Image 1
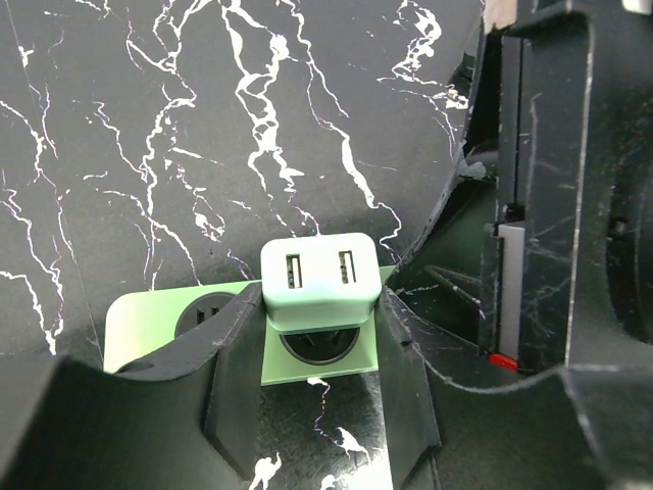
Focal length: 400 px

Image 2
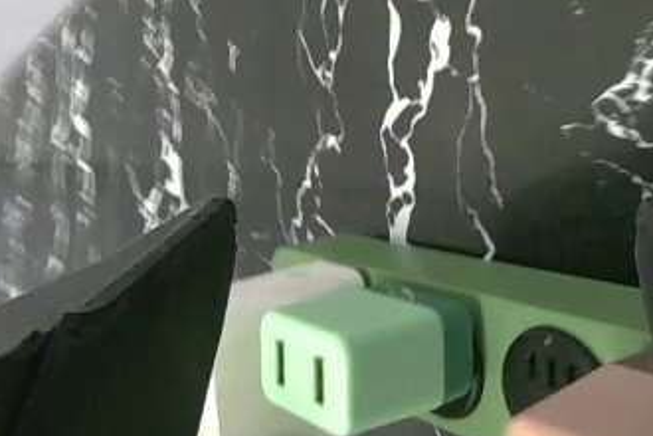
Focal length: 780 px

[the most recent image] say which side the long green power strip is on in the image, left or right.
right
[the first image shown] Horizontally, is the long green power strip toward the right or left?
left
